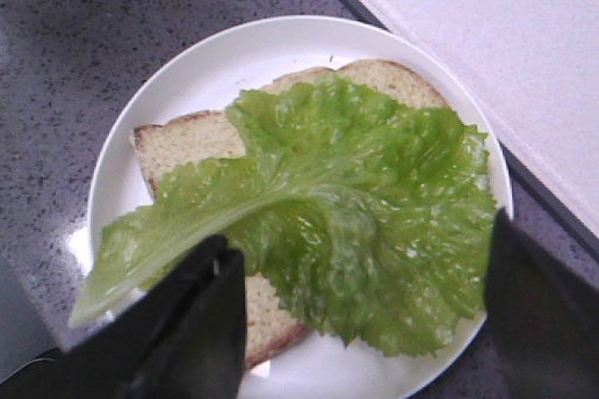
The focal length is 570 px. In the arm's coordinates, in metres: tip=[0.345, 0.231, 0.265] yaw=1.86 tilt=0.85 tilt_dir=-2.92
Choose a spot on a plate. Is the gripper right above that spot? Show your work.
Plate: at (317, 374)
Where the gripper would land: (346, 338)
Gap right in the picture: about -0.010 m
Gap up in the picture: about -0.009 m
Picture right, in the arm's axes = (cos(yaw), sin(yaw)) = (cos(1.86), sin(1.86)) = (-0.285, 0.958)
Picture up, in the arm's axes = (-sin(yaw), cos(yaw)) = (-0.958, -0.285)
Move = gap right * picture right + gap up * picture up = -0.010 * (-0.285, 0.958) + (-0.009) * (-0.958, -0.285) = (0.011, -0.007) m
Target = tip + move = (0.345, 0.231) + (0.011, -0.007) = (0.356, 0.224) m
Distance to move = sqrt(0.011^2 + (-0.007)^2) = 0.013 m
Lined up (within 0.02 m)? 0.013 < 0.02, so yes
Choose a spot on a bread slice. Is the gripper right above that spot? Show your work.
Bread slice: at (196, 136)
Where the gripper would land: (346, 338)
Gap right in the picture: about -0.065 m
Gap up in the picture: about 0.086 m
Picture right, in the arm's axes = (cos(yaw), sin(yaw)) = (cos(1.86), sin(1.86)) = (-0.285, 0.958)
Picture up, in the arm's axes = (-sin(yaw), cos(yaw)) = (-0.958, -0.285)
Move = gap right * picture right + gap up * picture up = -0.065 * (-0.285, 0.958) + 0.086 * (-0.958, -0.285) = (-0.064, -0.087) m
Target = tip + move = (0.345, 0.231) + (-0.064, -0.087) = (0.281, 0.144) m
Distance to move = sqrt((-0.064)^2 + (-0.087)^2) = 0.108 m
Lined up (within 0.02 m)? 0.108 >= 0.02, so no
